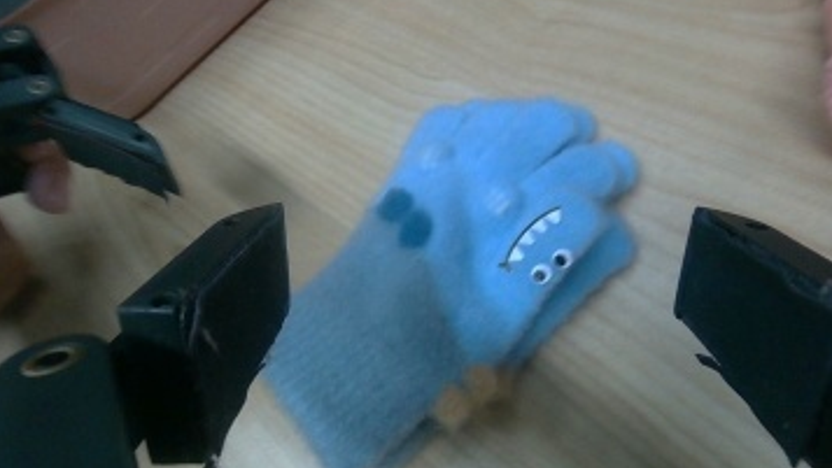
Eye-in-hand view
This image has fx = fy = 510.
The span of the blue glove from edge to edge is 8 centimeters.
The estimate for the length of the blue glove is 14 centimeters.
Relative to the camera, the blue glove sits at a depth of 16 centimeters.
